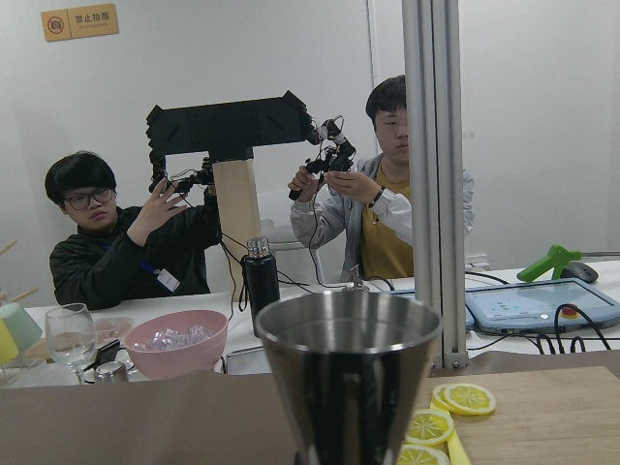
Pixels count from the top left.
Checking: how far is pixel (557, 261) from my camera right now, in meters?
Close to 1.071 meters.
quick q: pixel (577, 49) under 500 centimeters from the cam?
Yes
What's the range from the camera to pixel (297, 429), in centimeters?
Somewhere near 18.0 centimeters.
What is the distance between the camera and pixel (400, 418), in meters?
I'd estimate 0.172 meters.
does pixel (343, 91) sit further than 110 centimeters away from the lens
Yes
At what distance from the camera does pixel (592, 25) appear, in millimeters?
It's 2264 millimeters away.
